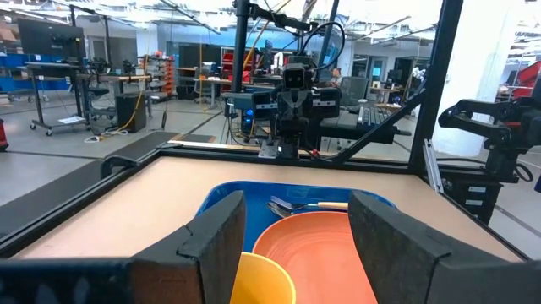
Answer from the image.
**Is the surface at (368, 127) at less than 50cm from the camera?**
No

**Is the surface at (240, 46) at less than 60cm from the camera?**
No

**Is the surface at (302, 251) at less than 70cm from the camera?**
Yes

